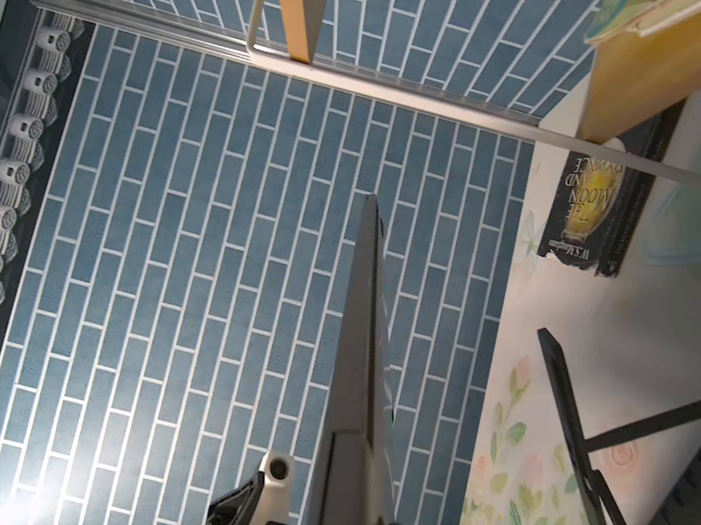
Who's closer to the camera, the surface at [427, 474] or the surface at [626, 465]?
the surface at [626, 465]

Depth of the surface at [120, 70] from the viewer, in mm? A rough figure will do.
756 mm

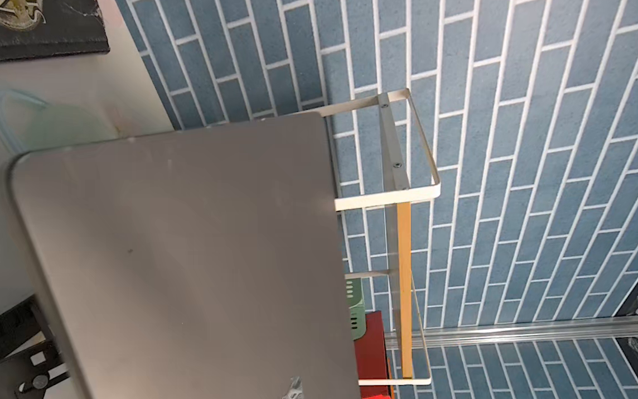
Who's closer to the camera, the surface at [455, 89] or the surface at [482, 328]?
the surface at [455, 89]

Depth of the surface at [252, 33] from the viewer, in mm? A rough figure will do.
583 mm

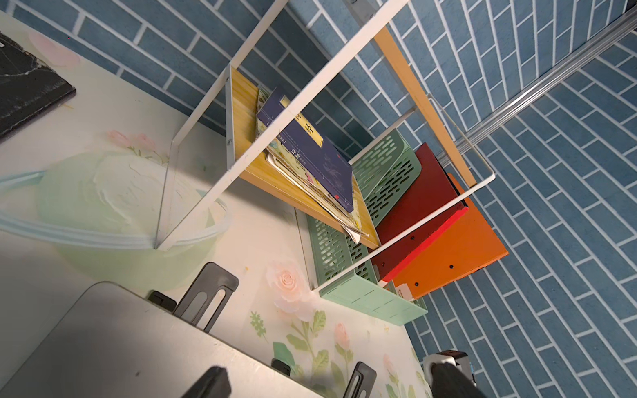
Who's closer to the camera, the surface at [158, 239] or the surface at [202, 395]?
the surface at [202, 395]

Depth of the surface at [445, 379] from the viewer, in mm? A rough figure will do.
75 mm

